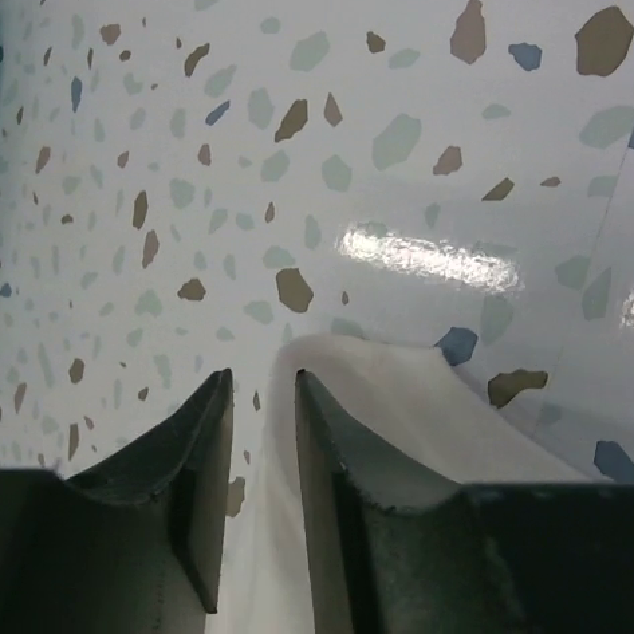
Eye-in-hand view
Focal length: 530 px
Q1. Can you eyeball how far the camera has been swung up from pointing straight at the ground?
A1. 34 degrees.

